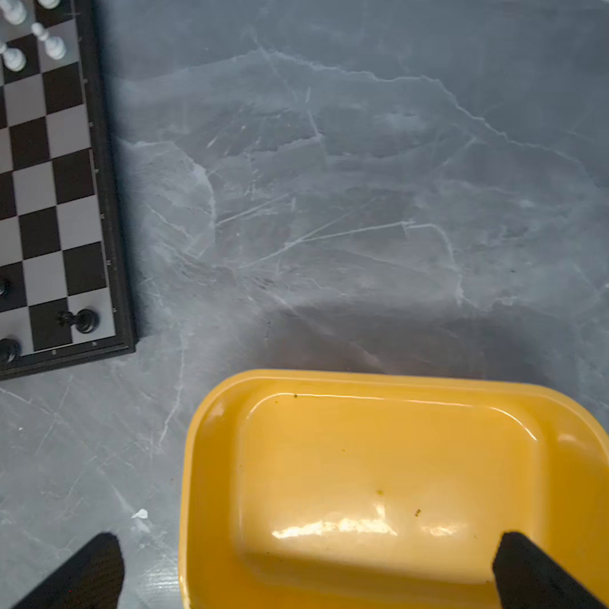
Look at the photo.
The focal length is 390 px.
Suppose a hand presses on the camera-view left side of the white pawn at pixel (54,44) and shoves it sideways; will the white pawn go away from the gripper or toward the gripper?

toward the gripper

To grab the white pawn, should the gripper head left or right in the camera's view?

left

